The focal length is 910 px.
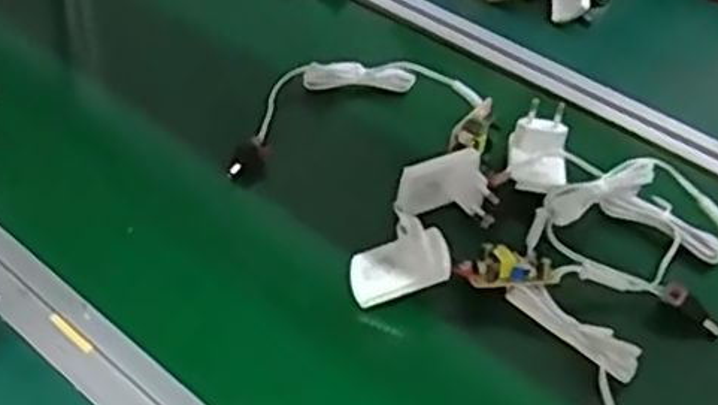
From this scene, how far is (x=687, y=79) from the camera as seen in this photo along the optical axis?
3.356 feet

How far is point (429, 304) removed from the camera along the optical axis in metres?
0.587

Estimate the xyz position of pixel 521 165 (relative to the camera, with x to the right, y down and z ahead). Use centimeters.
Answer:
(11.3, -2.6, 63.7)

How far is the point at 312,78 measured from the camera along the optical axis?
2.369 feet

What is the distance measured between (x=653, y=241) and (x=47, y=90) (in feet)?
1.608

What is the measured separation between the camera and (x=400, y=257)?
54.4 centimetres

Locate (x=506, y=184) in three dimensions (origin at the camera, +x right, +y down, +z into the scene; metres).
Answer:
(0.100, -0.012, 0.618)

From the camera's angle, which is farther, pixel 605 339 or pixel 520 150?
pixel 520 150

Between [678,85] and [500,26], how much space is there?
26.6 centimetres

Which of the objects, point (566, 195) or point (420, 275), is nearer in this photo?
point (420, 275)

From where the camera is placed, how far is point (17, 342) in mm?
480

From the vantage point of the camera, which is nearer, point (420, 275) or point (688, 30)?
point (420, 275)

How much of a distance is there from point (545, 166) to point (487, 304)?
0.126 meters

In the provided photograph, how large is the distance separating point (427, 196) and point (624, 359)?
0.171 metres

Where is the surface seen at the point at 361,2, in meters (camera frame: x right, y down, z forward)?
(0.003, -0.193, 0.877)

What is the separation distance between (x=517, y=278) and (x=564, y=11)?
1.199ft

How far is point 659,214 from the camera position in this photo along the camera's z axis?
2.037 feet

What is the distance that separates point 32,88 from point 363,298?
362mm

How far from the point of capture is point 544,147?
653mm

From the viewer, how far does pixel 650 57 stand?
1.026 meters

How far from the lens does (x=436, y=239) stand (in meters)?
0.553

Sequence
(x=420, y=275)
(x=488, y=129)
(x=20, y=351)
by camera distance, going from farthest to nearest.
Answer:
(x=488, y=129)
(x=420, y=275)
(x=20, y=351)

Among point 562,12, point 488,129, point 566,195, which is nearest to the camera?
point 566,195
